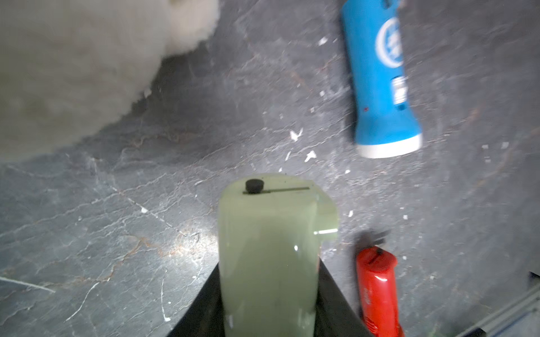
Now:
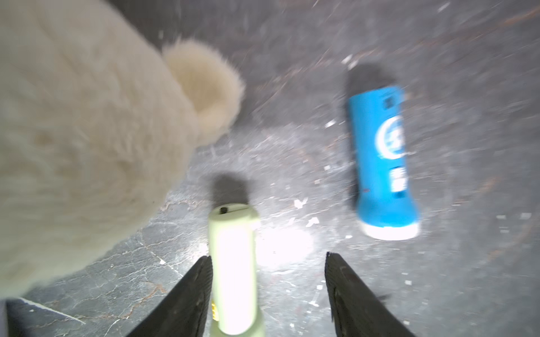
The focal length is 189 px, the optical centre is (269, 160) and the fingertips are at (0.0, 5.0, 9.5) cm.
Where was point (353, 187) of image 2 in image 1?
[350, 116]
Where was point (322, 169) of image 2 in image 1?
[317, 95]
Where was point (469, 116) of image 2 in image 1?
[458, 39]
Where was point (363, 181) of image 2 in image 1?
[362, 101]
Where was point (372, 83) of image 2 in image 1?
out of view
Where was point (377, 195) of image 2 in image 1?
[378, 109]
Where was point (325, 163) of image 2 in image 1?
[319, 88]
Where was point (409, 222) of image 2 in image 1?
[412, 134]
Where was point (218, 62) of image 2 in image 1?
out of view
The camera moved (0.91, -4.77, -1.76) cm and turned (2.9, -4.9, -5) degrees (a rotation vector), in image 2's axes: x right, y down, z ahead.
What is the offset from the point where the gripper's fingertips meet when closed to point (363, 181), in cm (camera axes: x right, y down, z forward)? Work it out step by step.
In image 1: (362, 101)
Lens distortion: small
Corrected for the turn = (362, 101) rotated by (-2.9, 4.9, 5) degrees = (386, 118)
Parallax in y = 118 - 181 = -63 px
Pixels from centre = 118 - 160 = -42 px
Depth = (focal length * move down - pixels from centre * move ahead) / parallax = (189 * (-4.77) - (-42) * (-1.76)) / (-63) = (-901.53 - 73.92) / (-63) = -975.45 / (-63) = 15.5 cm
Right of the camera = (x - centre x) * depth / focal length = (363 - 269) * 15.5 / 189 = 7.7 cm
Down from the camera = (y - centre y) * depth / focal length = (181 - 160) * 15.5 / 189 = 1.7 cm
From the fingertips = (right, down, depth) - fingertips = (7.7, 1.7, 15.5) - (0.0, 5.0, 9.5) = (7.7, -3.3, 6.0) cm
If I closed now, would that point be between the fingertips? no
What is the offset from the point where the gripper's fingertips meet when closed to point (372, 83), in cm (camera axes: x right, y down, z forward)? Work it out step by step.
In image 1: out of view, so can't triangulate
Estimated depth ≈ 17.3 cm
Right of the camera ≈ 9.4 cm
Down from the camera ≈ -6.6 cm
From the fingertips = (right, down, depth) - fingertips = (9.4, -6.6, 17.3) - (0.0, 5.0, 9.5) = (9.4, -11.6, 7.8) cm
If I closed now, would that point be between the fingertips? no
